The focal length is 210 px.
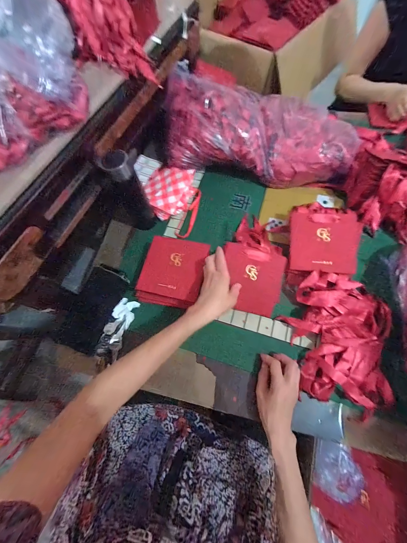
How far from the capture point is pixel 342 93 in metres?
0.796

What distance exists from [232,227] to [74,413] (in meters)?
0.518

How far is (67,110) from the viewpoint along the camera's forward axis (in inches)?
14.55

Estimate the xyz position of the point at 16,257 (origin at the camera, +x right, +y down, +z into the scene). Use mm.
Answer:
(-325, -24, 374)

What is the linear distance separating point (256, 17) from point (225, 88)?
417mm

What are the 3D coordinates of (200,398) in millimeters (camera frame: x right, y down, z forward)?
(-7, 263, 446)

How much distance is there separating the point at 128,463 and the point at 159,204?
59.0cm

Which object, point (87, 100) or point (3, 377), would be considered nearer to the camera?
point (87, 100)

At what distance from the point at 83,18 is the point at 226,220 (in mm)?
503

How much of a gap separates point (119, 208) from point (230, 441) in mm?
619

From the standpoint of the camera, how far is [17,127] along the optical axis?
33.1cm

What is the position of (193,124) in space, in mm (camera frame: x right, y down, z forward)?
(-25, -388, 566)

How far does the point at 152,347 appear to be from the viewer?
37.1cm

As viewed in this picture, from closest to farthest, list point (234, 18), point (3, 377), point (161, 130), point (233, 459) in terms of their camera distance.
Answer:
point (233, 459) → point (161, 130) → point (234, 18) → point (3, 377)

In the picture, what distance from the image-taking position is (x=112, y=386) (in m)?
0.330

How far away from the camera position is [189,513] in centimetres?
37.6

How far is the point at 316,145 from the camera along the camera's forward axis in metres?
0.539

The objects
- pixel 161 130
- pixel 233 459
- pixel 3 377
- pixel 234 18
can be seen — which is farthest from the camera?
pixel 3 377

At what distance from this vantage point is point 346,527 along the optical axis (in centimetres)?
60.6

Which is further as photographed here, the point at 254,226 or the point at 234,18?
the point at 234,18

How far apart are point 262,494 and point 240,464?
0.060m

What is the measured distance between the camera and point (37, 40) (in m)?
0.315
